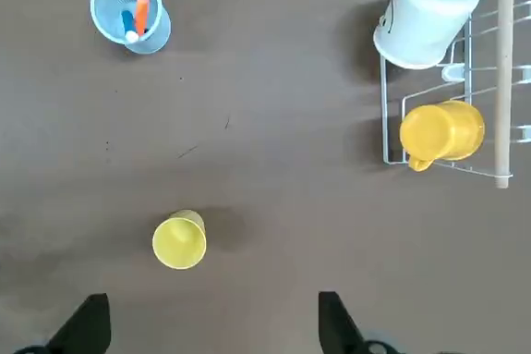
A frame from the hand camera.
required lateral move for the yellow cup located at (178, 239) - left
remaining stroke from fingertips to the yellow cup located at (178, 239) - 40.2 cm
